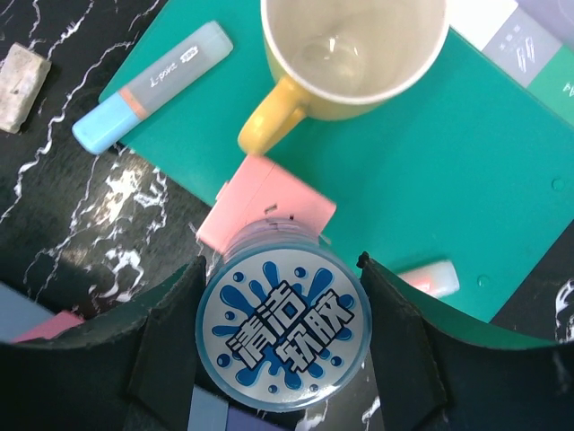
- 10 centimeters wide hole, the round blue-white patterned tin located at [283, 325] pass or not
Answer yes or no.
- yes
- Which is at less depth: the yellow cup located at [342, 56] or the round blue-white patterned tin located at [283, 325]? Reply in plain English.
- Comparing the yellow cup located at [342, 56] and the round blue-white patterned tin located at [283, 325], the smaller distance from the camera belongs to the round blue-white patterned tin.
